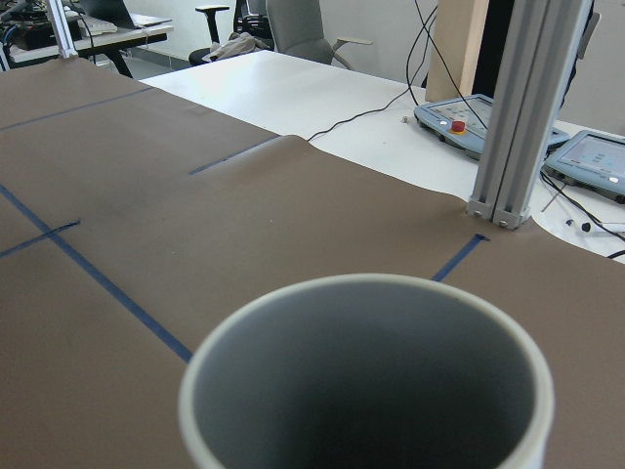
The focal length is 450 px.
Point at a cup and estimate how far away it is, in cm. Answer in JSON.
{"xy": [358, 370], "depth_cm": 14.9}
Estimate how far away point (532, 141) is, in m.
0.48
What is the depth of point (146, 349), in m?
0.41
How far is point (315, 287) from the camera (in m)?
0.14
